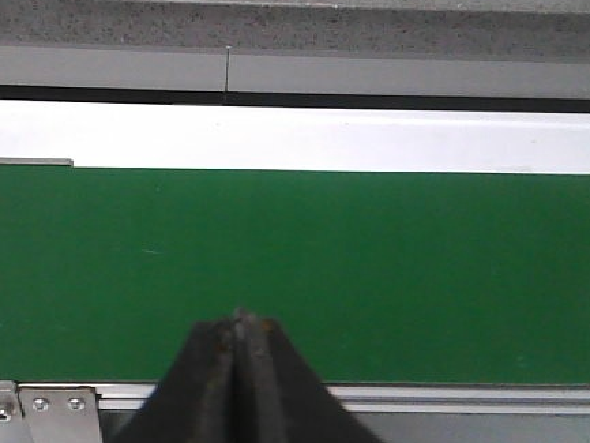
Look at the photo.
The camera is 0.332 m above the tabletop.
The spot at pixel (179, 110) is 0.000 m above the tabletop.
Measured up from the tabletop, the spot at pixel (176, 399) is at 0.255 m.
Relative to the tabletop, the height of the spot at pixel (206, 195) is 0.067 m.
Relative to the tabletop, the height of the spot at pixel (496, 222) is 0.068 m.
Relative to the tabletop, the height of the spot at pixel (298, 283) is 0.068 m.
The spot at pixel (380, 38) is 0.069 m above the tabletop.
